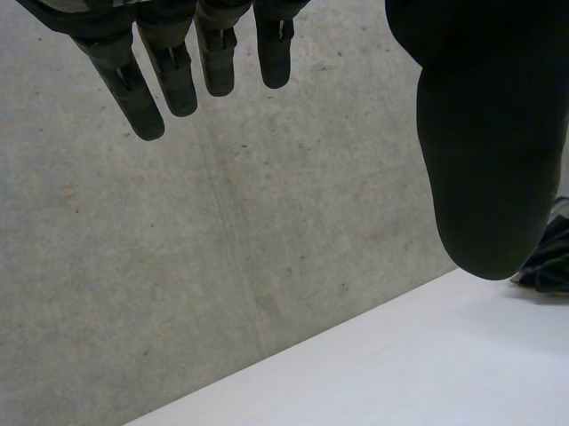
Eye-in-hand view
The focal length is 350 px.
the surface at x=67, y=251 vs the surface at x=217, y=327, which is further away -> The surface at x=217, y=327.
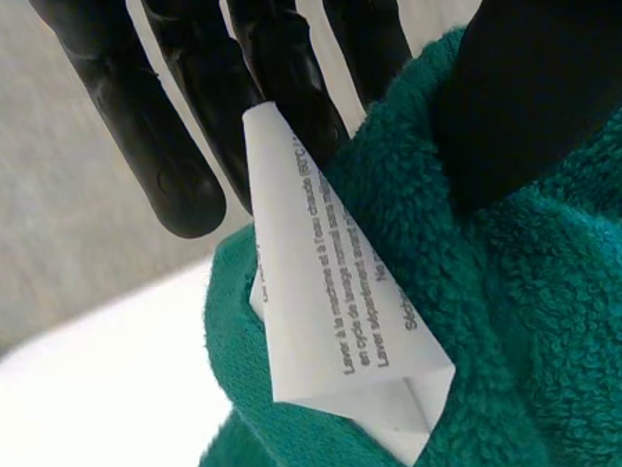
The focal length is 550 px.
the surface at x=136, y=273 vs the surface at x=196, y=304, which is further away -> The surface at x=136, y=273.
